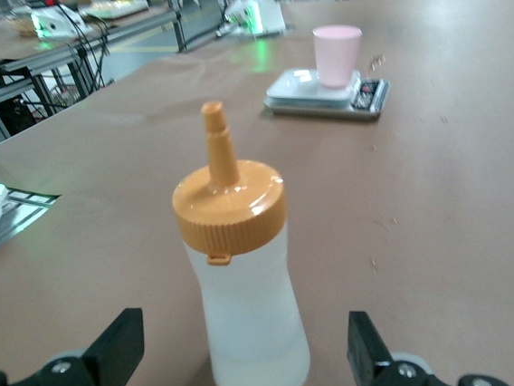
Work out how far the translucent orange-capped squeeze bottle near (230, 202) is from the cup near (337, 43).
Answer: 47.1 centimeters
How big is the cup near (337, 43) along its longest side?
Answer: 10.6 centimeters
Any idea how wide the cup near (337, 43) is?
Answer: 6.8 centimeters
